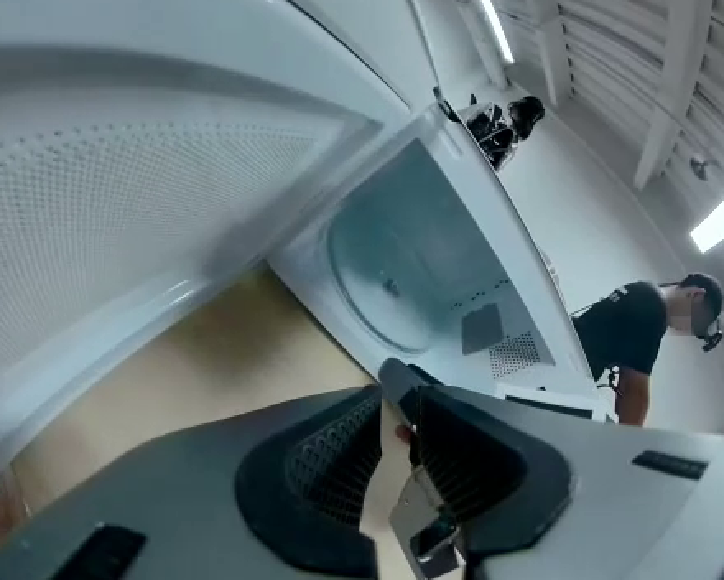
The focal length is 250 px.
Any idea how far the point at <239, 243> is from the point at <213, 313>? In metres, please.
Approximately 0.094 metres.
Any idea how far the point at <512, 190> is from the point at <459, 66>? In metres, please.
Approximately 2.344 metres.
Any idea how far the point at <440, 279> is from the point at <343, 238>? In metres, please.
Approximately 0.246 metres.
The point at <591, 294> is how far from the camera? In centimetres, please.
Close to 195.0 centimetres.
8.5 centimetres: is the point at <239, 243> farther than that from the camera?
yes
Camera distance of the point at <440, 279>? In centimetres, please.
Its depth is about 50.8 centimetres.
